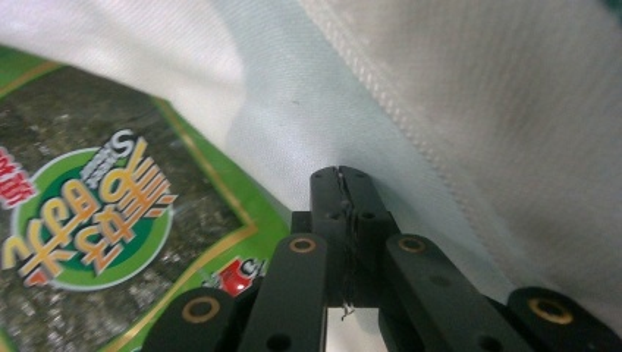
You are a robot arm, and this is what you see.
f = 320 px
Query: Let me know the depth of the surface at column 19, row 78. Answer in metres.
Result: Around 0.114 m.
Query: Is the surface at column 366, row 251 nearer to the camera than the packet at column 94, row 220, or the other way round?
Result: I'd say the surface at column 366, row 251.
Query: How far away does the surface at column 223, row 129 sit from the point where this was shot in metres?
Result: It's 0.112 m away.
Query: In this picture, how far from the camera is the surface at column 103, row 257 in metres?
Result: I'd estimate 0.112 m.
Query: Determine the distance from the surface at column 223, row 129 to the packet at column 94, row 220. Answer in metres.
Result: I'd say 0.057 m.
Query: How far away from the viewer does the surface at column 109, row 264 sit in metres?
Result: About 0.111 m from the camera.
